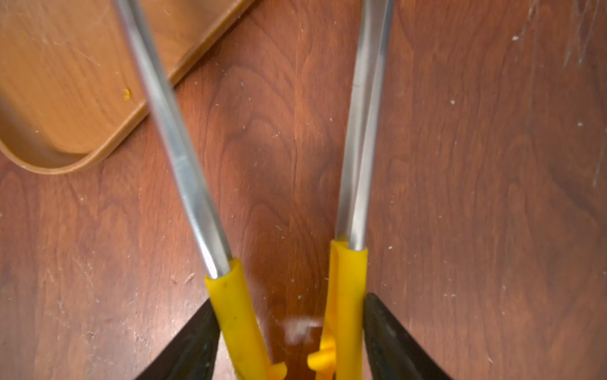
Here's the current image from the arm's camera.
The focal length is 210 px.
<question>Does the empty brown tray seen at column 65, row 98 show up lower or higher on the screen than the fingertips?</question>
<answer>higher</answer>
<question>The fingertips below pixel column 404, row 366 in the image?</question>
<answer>no</answer>
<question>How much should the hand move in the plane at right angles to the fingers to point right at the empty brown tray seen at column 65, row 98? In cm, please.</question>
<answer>left: 12.7cm and up: 7.6cm</answer>
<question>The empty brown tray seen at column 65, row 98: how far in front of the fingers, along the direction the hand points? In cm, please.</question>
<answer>6.2cm</answer>
